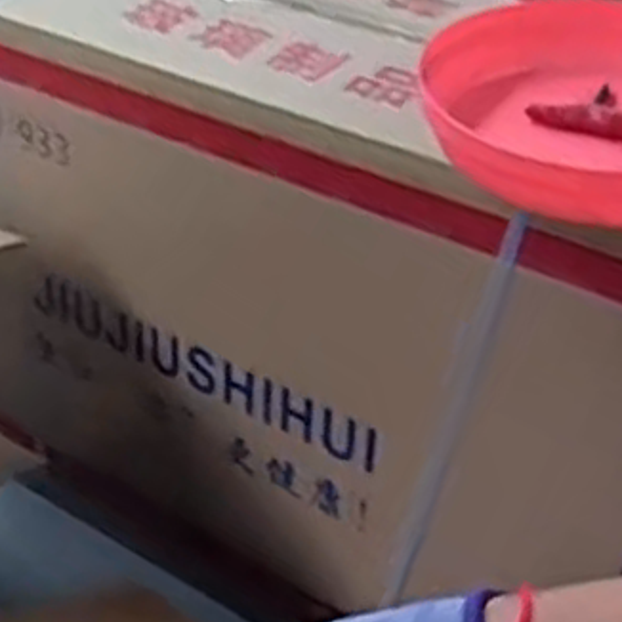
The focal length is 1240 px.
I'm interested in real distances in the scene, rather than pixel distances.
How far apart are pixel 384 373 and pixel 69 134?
323mm

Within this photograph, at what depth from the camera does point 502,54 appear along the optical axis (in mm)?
856

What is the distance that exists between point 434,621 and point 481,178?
1.126 ft

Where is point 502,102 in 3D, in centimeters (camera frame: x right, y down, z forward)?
(13.5, -14.7, 86.5)

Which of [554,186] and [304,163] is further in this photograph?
[304,163]

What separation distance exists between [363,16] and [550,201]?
35.8 cm

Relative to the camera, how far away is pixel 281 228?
3.001 ft

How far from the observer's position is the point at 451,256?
83.8 centimetres

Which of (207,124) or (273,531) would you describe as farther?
(273,531)

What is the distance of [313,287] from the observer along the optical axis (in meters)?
0.922

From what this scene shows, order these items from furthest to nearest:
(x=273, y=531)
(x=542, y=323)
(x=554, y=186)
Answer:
(x=273, y=531), (x=542, y=323), (x=554, y=186)

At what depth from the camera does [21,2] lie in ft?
3.284

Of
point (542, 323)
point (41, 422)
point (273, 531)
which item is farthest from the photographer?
point (41, 422)

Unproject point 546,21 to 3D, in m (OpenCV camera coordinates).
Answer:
(0.162, -0.198, 0.839)

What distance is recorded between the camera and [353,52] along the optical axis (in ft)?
3.135

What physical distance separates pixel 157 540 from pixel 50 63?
48.4 centimetres

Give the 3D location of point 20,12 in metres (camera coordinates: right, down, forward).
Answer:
(-0.239, -0.244, 0.993)

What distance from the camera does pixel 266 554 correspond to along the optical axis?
114.0 cm

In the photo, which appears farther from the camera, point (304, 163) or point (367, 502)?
point (367, 502)

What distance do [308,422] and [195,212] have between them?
0.193 meters

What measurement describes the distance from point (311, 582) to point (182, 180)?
39.1 cm

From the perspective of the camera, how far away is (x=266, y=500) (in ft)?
3.575

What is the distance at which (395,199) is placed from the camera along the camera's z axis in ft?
2.750
